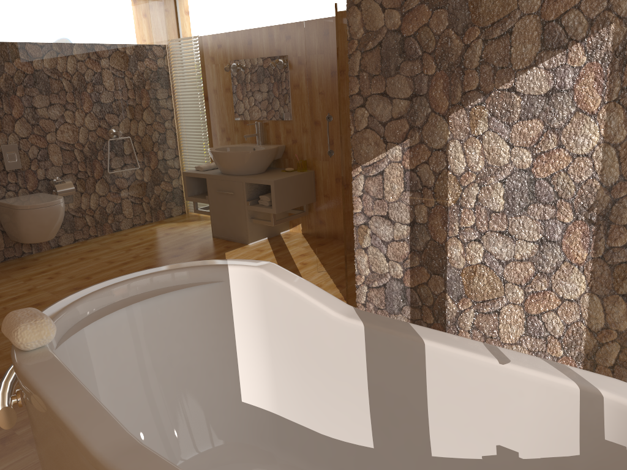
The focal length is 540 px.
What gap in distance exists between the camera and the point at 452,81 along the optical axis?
7.59ft

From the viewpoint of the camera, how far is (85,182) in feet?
16.0

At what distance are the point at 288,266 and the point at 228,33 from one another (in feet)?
7.37

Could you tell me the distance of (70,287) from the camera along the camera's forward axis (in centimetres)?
378

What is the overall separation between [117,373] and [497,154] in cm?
168

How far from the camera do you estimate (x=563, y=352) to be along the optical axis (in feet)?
7.52

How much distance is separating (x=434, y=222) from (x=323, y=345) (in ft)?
3.47

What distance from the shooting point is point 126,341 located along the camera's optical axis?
5.82ft

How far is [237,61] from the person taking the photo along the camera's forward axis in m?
4.80

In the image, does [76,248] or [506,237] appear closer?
[506,237]

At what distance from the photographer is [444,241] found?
8.28ft

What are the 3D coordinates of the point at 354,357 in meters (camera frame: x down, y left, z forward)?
(0.37, -0.13, 1.64)

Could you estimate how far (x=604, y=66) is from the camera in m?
1.94

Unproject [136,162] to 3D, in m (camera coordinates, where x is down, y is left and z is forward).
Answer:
(-0.68, 1.67, 5.13)

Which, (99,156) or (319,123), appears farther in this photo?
(99,156)

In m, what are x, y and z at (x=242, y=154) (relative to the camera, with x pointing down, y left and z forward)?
(-0.65, 0.57, 4.38)

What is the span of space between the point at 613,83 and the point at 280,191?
269 centimetres

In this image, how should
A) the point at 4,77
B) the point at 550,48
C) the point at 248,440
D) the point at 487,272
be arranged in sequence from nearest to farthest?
the point at 248,440 → the point at 550,48 → the point at 487,272 → the point at 4,77

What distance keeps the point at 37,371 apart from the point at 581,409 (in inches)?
49.2

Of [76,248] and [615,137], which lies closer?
[615,137]

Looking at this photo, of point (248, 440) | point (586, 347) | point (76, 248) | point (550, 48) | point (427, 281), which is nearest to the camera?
point (248, 440)

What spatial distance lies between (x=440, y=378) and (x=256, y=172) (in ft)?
10.8

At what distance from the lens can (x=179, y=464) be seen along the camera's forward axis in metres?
1.81
